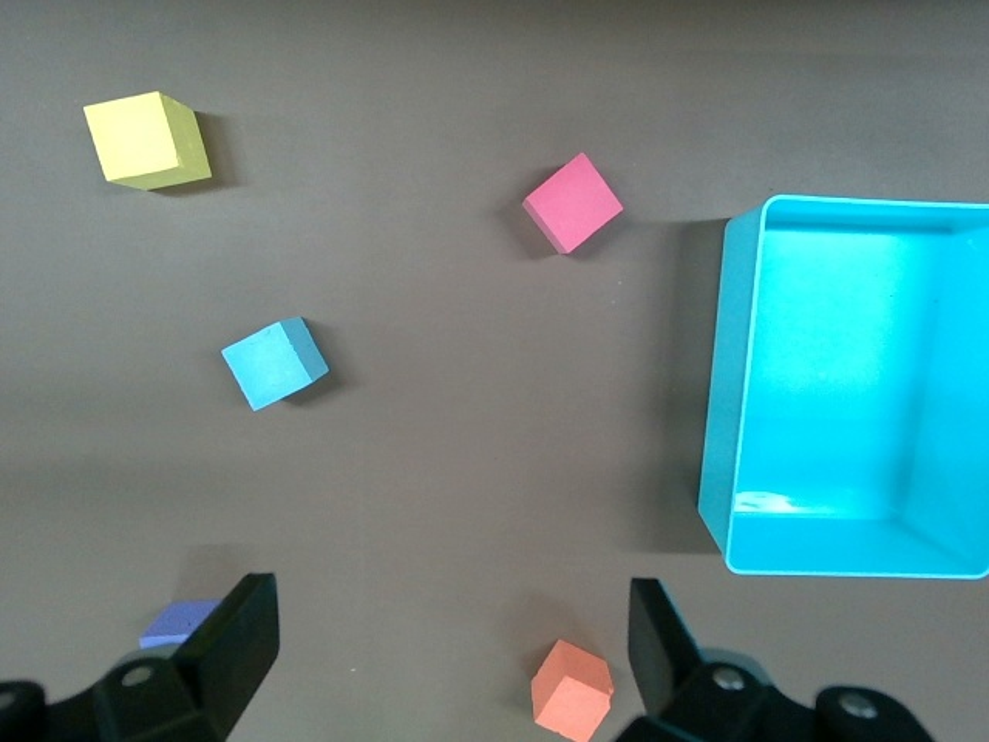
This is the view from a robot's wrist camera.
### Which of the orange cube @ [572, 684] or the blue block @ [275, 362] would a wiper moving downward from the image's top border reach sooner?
the blue block

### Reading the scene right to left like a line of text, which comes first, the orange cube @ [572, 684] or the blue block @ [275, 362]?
the orange cube

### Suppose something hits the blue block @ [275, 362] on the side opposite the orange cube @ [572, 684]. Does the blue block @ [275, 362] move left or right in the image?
right

